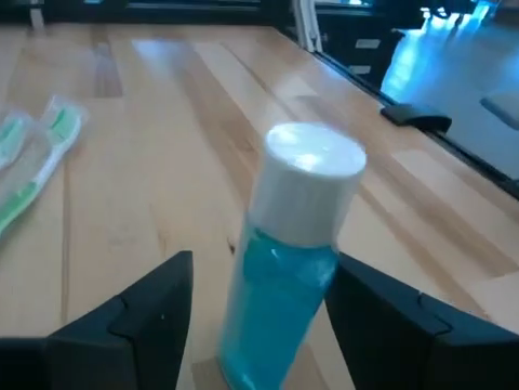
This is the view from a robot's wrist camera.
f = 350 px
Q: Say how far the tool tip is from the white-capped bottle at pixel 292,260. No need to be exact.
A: 31 millimetres
